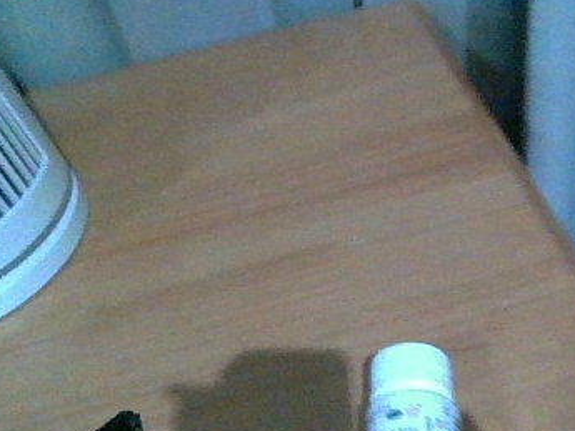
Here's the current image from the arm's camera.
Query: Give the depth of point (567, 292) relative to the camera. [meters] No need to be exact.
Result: 0.24
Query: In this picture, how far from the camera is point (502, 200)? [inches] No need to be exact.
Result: 11
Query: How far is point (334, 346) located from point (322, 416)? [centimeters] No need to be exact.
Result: 3
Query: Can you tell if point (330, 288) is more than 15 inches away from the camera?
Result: no
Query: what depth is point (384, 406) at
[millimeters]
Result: 189
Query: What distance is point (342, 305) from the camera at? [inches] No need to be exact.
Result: 10
